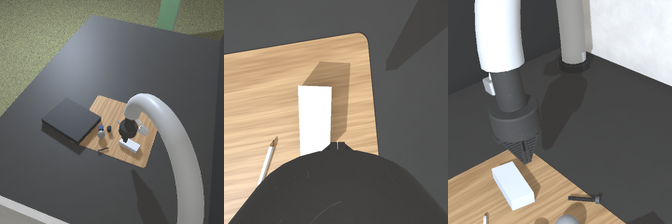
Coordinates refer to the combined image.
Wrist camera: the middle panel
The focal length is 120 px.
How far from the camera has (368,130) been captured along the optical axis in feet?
0.623

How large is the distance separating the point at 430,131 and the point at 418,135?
21 mm

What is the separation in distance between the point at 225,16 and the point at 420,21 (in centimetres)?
25.1

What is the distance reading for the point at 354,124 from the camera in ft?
0.610

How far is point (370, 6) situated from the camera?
0.498 ft

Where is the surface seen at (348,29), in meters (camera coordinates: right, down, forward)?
(0.017, -0.110, 0.156)

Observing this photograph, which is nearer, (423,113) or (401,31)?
(401,31)

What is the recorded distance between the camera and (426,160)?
0.213m

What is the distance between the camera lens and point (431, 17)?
0.160 metres

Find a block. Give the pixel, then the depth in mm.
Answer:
(314, 118), 156 mm

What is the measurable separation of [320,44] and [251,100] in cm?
12.3

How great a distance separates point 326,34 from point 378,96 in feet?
0.372

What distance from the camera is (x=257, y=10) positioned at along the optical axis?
14.4 centimetres

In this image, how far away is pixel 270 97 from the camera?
16.7cm

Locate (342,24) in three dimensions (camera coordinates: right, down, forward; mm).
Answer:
(9, -115, 154)

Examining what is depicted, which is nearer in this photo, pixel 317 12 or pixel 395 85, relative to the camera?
pixel 317 12

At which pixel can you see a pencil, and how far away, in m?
(266, 162), 0.183 m

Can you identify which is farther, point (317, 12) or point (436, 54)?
point (436, 54)

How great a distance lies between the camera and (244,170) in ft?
0.625
